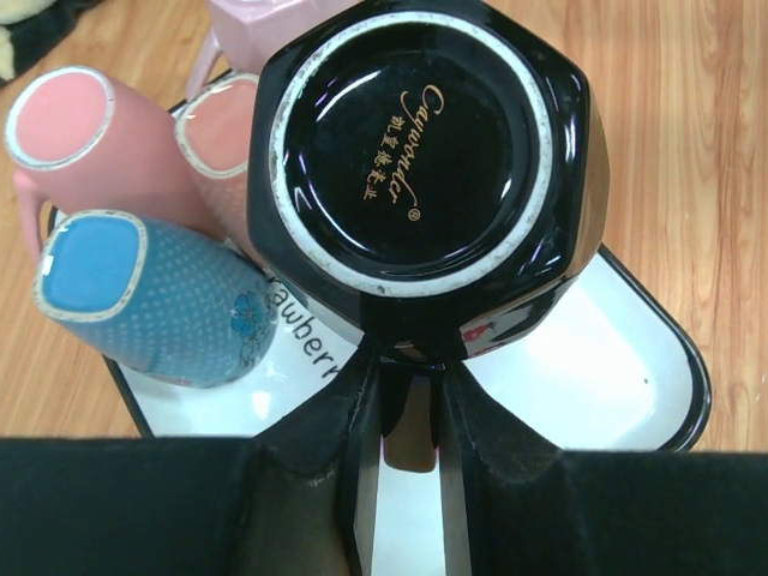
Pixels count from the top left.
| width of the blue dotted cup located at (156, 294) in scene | 6.9 centimetres |
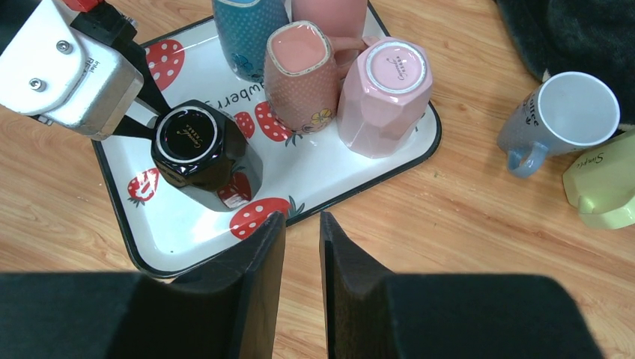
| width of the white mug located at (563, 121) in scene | 6.3 centimetres |
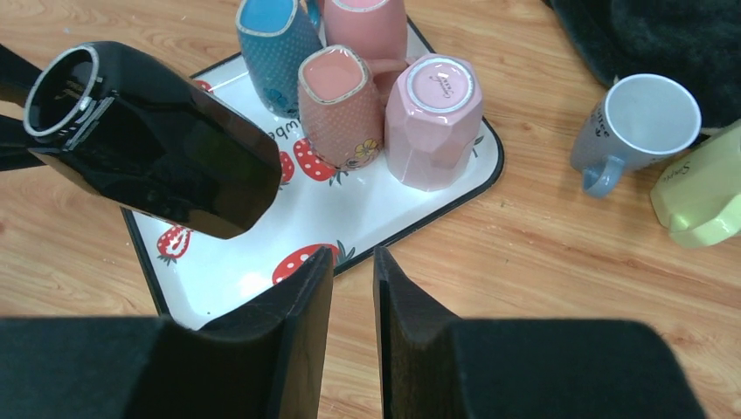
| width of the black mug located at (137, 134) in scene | 7.1 centimetres |
